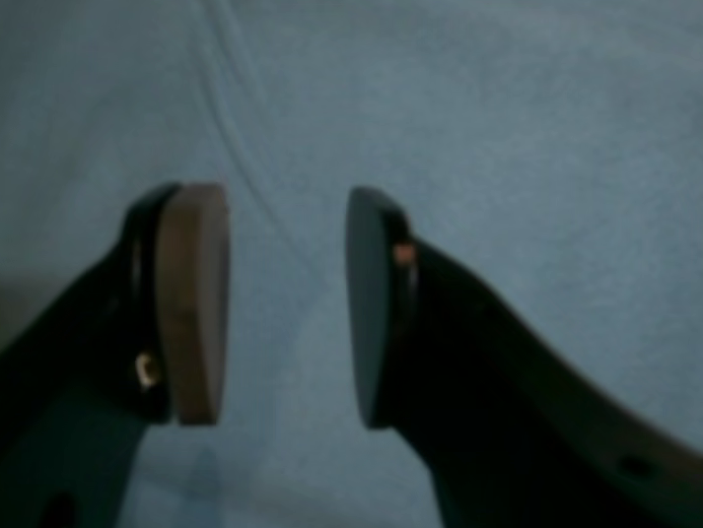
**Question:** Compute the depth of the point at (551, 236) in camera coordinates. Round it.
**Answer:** Around 0.24 m

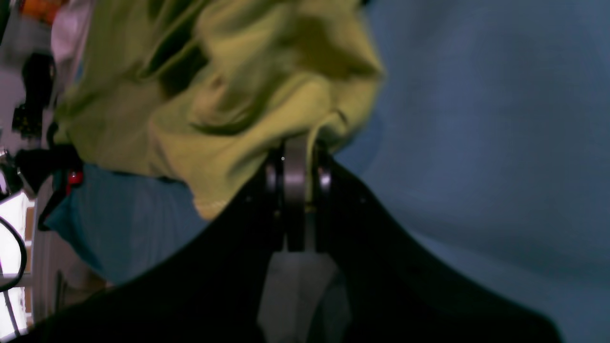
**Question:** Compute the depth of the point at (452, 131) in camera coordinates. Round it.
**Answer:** Around 0.10 m

